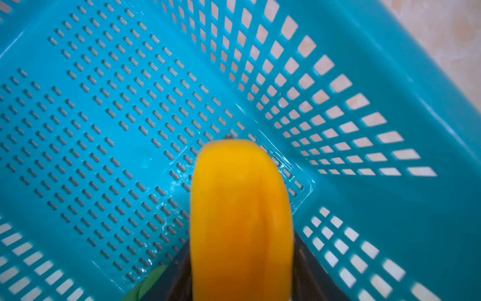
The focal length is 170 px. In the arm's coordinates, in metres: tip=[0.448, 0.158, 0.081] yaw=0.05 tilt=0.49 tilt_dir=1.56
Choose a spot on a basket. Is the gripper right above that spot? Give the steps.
Basket: pixel (129, 82)
Spot straight below the gripper: (238, 202)
Offset right in the picture: about -0.098 m
Offset up in the picture: about 0.102 m
Picture right, in the arm's axes = (cos(yaw), sin(yaw)) = (cos(0.05), sin(0.05)) = (0.999, 0.050)
Picture up, in the arm's axes = (-sin(yaw), cos(yaw)) = (-0.050, 0.999)
Move = offset right * picture right + offset up * picture up = -0.098 * (0.999, 0.050) + 0.102 * (-0.050, 0.999) = (-0.103, 0.097) m
Goal = tip + move = (0.448, 0.158) + (-0.103, 0.097) = (0.345, 0.255) m
Length of the move = sqrt((-0.103)^2 + 0.097^2) = 0.141 m
Lined up (within 0.02 m)? 0.141 >= 0.02, so no
